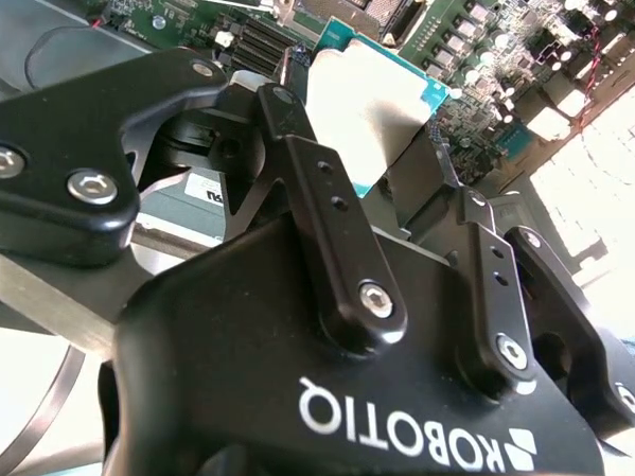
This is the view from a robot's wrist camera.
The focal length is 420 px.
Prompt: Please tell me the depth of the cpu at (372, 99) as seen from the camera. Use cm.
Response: 15.8

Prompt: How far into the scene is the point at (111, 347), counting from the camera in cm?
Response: 7.2

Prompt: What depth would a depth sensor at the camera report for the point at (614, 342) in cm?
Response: 11.0

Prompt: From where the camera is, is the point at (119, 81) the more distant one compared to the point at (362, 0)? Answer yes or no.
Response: No

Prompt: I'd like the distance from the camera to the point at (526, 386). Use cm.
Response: 8.1

